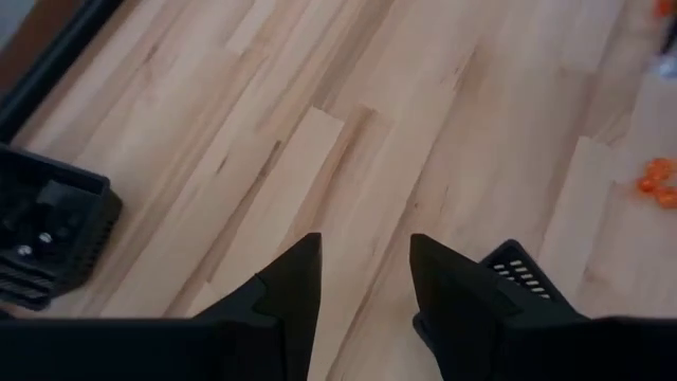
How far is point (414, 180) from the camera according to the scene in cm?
34.8

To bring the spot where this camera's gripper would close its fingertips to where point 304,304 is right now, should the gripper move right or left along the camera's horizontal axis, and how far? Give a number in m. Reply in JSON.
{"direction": "left", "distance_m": 0.019}

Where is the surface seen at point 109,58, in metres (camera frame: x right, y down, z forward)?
(-0.252, -0.147, 0.369)

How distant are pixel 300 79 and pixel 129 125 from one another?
0.18 meters

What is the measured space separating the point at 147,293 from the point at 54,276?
0.08 meters

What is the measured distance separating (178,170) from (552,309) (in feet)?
1.14

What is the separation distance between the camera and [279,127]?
35.7 cm

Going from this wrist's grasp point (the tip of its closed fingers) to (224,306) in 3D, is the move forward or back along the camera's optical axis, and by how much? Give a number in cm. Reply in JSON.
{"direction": "back", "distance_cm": 4.8}

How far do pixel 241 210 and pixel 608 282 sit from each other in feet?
1.20

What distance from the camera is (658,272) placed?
1.096 ft

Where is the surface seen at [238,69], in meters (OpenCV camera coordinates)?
(-0.112, -0.135, 0.372)

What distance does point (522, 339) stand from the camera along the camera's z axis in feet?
0.18

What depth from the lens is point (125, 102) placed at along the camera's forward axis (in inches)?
14.06

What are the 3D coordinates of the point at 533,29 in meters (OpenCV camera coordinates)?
(0.227, -0.193, 0.399)

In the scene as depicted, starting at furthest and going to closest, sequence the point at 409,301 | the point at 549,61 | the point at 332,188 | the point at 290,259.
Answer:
1. the point at 549,61
2. the point at 332,188
3. the point at 409,301
4. the point at 290,259

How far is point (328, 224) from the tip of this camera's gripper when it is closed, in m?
0.23

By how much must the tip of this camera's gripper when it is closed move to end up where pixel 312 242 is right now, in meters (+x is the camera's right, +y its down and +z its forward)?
(-0.018, -0.005, -0.012)

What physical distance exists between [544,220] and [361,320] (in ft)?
0.68

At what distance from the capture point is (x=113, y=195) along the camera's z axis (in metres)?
0.30

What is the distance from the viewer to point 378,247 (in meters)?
0.33

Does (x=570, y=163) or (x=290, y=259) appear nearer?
(x=290, y=259)

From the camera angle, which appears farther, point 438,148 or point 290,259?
point 438,148

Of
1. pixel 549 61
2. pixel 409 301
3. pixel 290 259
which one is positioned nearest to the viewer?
pixel 290 259

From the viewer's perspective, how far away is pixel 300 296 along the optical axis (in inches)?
2.94

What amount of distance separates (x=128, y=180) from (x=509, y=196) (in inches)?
15.06

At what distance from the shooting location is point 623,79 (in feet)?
1.27

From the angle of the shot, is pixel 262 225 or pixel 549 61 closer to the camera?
pixel 262 225
